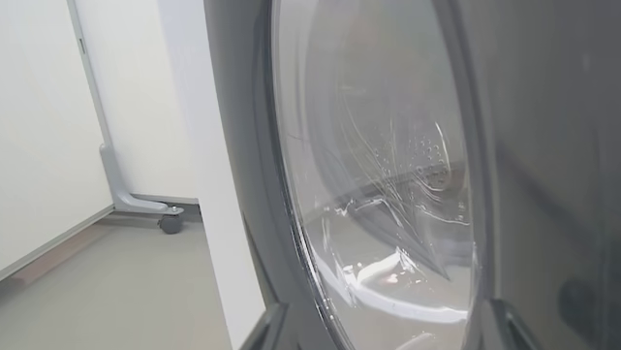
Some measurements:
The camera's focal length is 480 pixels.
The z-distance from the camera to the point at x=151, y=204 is 143 cm.
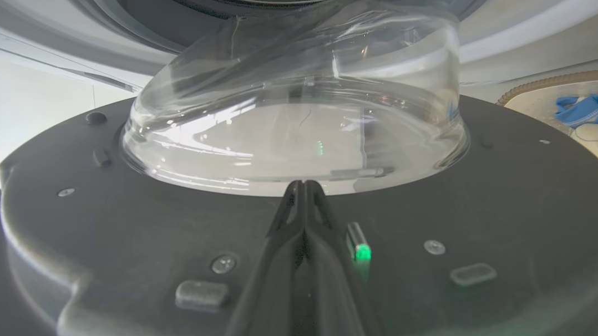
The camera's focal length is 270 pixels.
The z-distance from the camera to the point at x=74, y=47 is 26 cm.
